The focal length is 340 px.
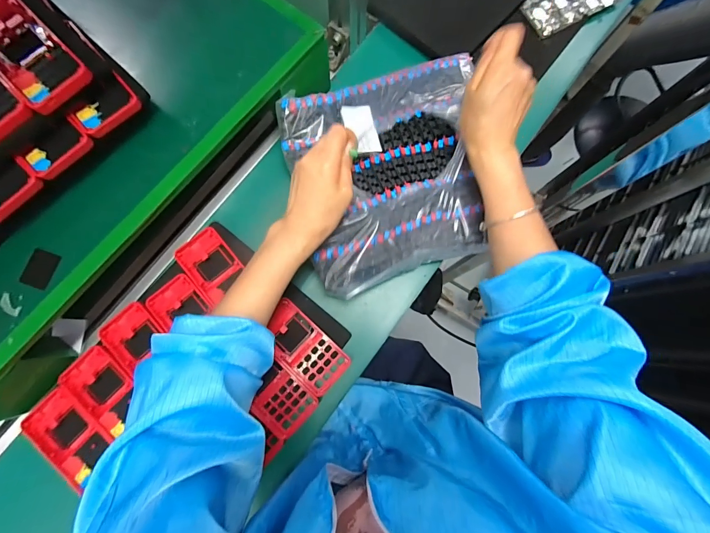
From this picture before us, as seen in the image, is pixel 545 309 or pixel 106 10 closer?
pixel 545 309

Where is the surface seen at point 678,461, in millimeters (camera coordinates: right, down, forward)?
(237, 143, 248)

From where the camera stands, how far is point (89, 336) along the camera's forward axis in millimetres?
451

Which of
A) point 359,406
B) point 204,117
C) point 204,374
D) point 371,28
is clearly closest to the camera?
point 204,374

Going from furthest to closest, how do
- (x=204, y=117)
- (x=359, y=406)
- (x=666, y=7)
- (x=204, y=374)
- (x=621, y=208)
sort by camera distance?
1. (x=666, y=7)
2. (x=621, y=208)
3. (x=359, y=406)
4. (x=204, y=117)
5. (x=204, y=374)

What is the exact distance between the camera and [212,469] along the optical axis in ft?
0.938

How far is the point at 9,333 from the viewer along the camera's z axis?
13.70 inches

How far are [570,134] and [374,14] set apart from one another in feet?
3.722

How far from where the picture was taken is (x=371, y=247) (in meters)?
0.421

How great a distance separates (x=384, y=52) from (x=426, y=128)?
177 mm

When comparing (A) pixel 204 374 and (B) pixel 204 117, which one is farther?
(B) pixel 204 117

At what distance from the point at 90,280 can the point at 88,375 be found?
0.476ft

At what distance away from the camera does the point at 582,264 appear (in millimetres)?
318

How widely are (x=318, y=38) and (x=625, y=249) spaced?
0.549 m

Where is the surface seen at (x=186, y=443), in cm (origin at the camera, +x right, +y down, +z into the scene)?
(-14.2, 14.9, 28.6)

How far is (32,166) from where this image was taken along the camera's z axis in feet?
1.087

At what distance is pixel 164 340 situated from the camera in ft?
1.060

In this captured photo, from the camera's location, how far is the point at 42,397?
0.415m

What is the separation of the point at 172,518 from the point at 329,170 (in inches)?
12.17

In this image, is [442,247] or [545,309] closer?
[545,309]

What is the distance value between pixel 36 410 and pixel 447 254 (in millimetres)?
544

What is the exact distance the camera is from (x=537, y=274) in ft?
1.090

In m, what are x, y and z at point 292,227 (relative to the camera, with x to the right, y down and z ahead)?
(-0.066, -0.041, 0.354)
